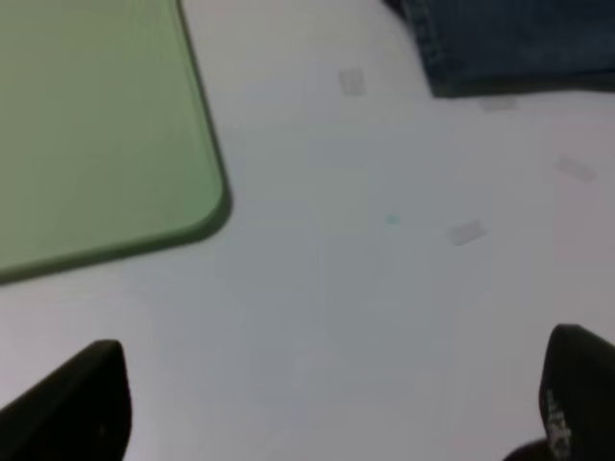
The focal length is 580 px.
1. How far is the shorts at (500, 47) from where the picture was taken? Answer in a sentence.
The shorts at (500, 47) sits about 476 mm away.
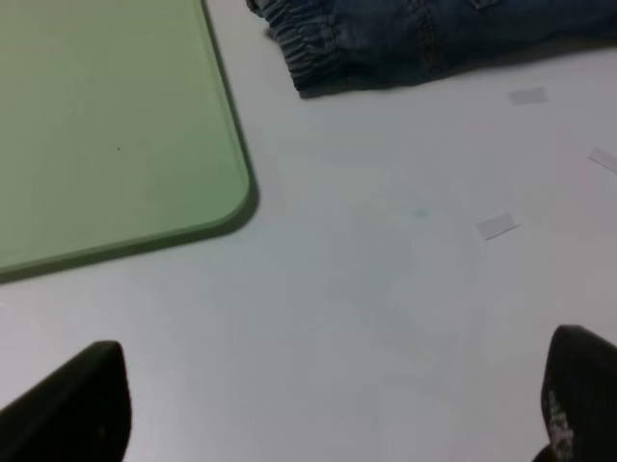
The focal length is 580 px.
2. How far is the point at (172, 119) from where the picture was taken? Answer in a sentence.
The point at (172, 119) sits about 434 mm away.
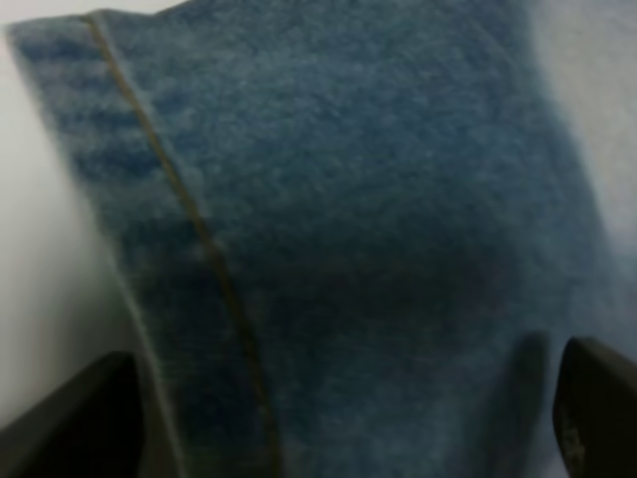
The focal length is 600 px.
3. How far is the denim at (338, 199) from where the picture was taken? Answer in a sentence.
The denim at (338, 199) sits about 117 mm away.
